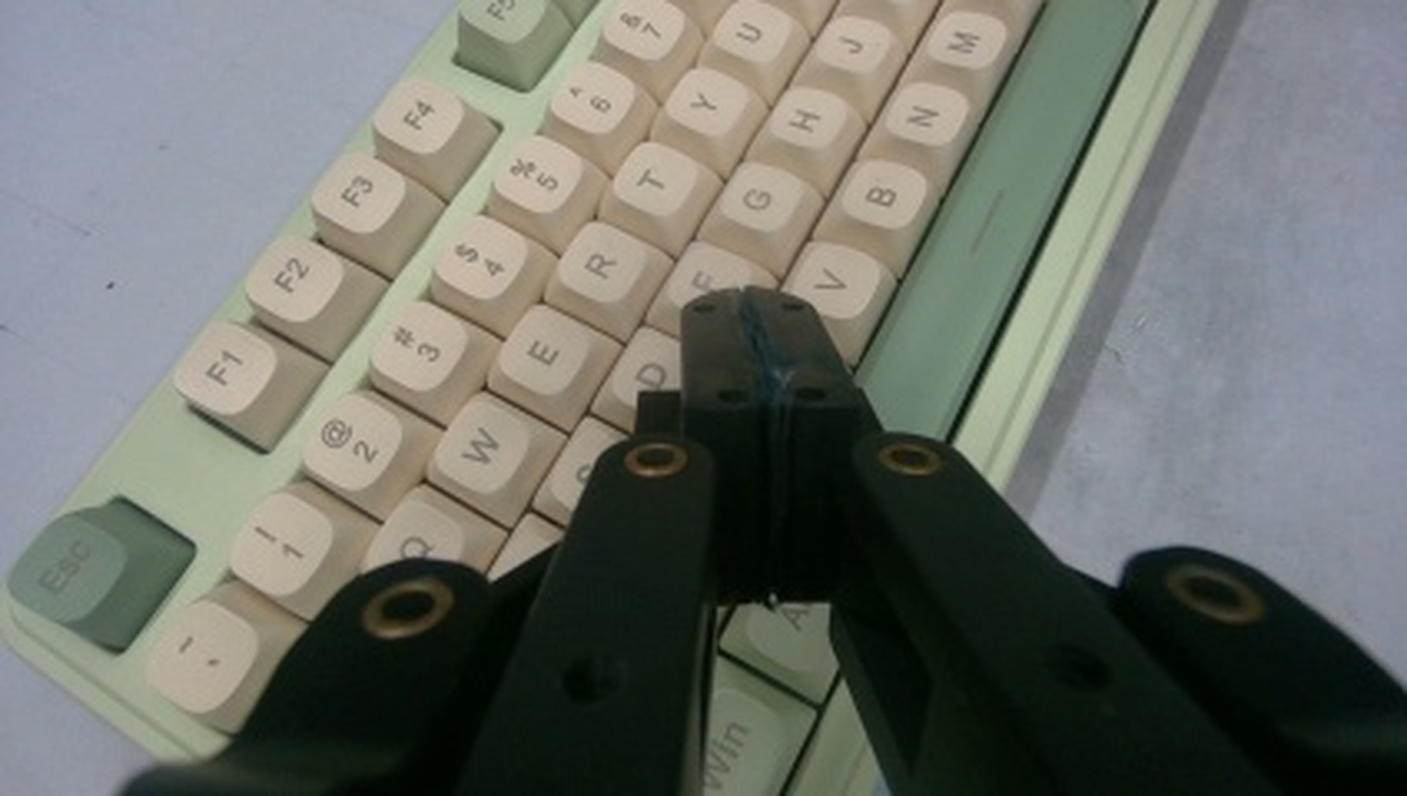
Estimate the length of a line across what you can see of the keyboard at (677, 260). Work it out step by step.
Physical size ≈ 21.0 cm
Edges: (102, 458), (1175, 89)
Apparent size = √((1175 − 102)² + (458 − 89)²) = 1135 px
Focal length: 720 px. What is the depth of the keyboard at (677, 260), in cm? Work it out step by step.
Distance from the camera = focal length × physical size / apparent size = 720 × 21.0 / 1135 = 13.3 cm
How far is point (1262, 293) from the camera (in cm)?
14.1
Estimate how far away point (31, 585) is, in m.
0.110
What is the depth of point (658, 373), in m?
0.119
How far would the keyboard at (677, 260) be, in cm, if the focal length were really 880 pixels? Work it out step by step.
Distance from the camera = focal length × physical size / apparent size = 880 × 21.0 / 1135 = 16.3 cm
